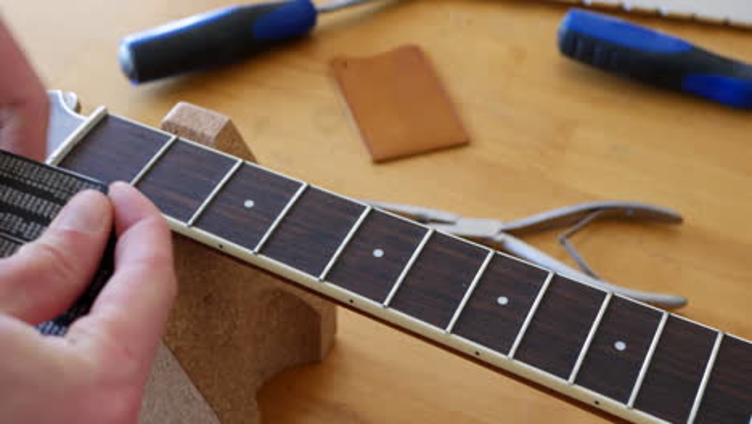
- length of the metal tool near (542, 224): 14.1 centimeters
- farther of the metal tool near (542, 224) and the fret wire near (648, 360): The metal tool
